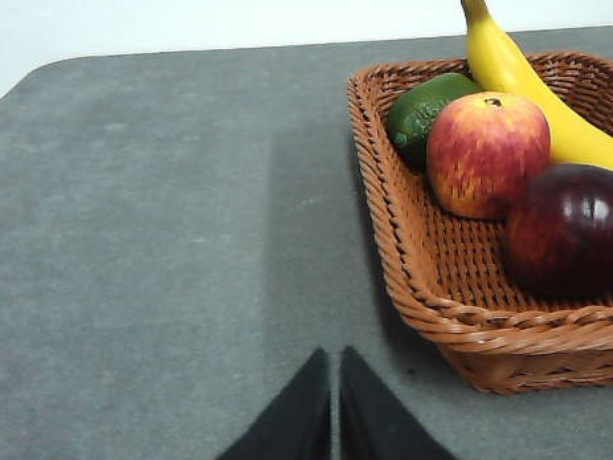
Question: Estimate depth: the surface at [346, 455]. Report lengths in cm. Tell me briefly.
Answer: 11.2 centimeters, roughly.

Question: From this vantage point, how far off is the surface at [114, 186]? Report lengths in cm. Tell me briefly.
Answer: Looks like 43.3 centimeters.

Question: Is the surface at [93, 382] farther from the camera than the surface at [47, 13], or is it the other way around? Tell me briefly.
Answer: Looks like the surface at [47, 13].

Question: Between the surface at [105, 252] and the surface at [245, 446], which is further from where the shot was taken? Tell me briefly.
Answer: Probably the surface at [105, 252].

Question: What's the depth to the surface at [473, 68]? Report lengths in cm. Tell me briefly.
Answer: Roughly 41.3 centimeters from the viewpoint.

Question: How far would I have to move to get from the surface at [93, 382] to the surface at [473, 68] in a straight line? Report lengths in cm. Tell me briefly.
Answer: It comes to 31.0 centimeters.

Question: how far the surface at [346, 455] from the surface at [47, 13]
Report lengths in cm. Tell me briefly.
Answer: Just about 68.2 centimeters.

